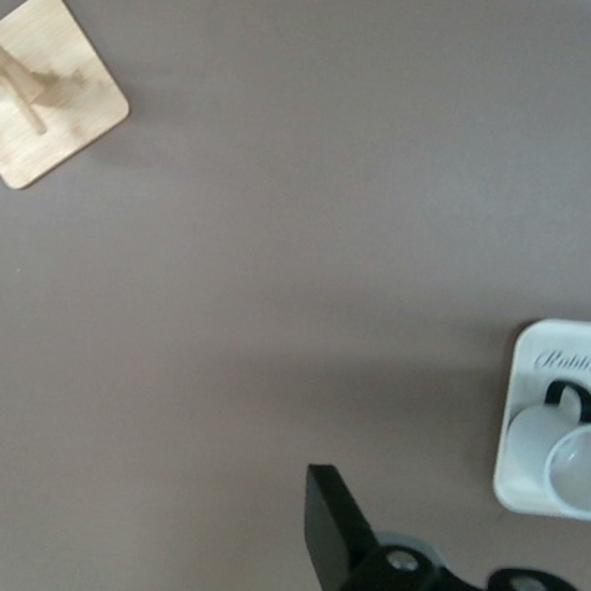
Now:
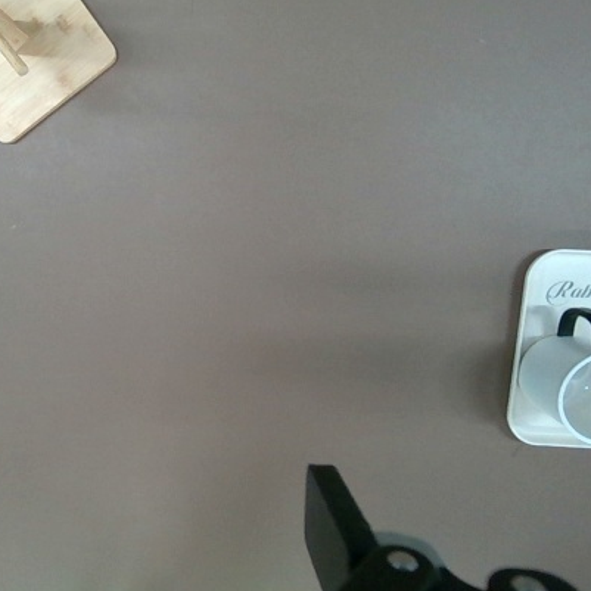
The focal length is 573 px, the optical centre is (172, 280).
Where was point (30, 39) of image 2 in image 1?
[46, 90]
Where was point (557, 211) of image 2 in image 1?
[548, 283]
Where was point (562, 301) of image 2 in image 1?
[549, 370]
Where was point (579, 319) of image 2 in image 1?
[566, 390]
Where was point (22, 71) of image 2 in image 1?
[40, 130]
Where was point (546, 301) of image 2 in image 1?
[533, 369]
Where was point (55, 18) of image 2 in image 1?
[71, 72]
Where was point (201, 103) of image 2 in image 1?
[208, 161]
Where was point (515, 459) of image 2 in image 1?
[498, 524]
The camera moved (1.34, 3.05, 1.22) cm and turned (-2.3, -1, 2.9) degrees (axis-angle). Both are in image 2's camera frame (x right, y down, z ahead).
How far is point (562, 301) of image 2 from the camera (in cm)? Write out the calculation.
Match in image 1: (549, 370)
Lens distortion: small
With the camera's turn undone = (549, 370) rotated by (2.3, 1, -2.9) degrees = (565, 328)
Shift in y = 328 - 301 = 27 px
Pixels from centre = 328 - 280 = 48 px
Depth = (focal length * move down - pixels from centre * move ahead) / shift = (573 * 3.05 - 48 * 1.22) / 27 = (1747.65 - 58.56) / 27 = 1689.09 / 27 = 62.6 cm
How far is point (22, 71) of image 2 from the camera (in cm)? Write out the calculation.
Match in image 1: (40, 130)
Lens distortion: small
With the camera's turn undone = (40, 130) rotated by (2.3, 1, -2.9) degrees = (41, 113)
Shift in y = 113 - 71 = 42 px
Pixels from centre = 113 - 280 = -167 px
Depth = (focal length * move down - pixels from centre * move ahead) / shift = (573 * 3.05 - (-167) * 1.22) / 42 = (1747.65 - (-203.74)) / 42 = 1951.39 / 42 = 46.5 cm
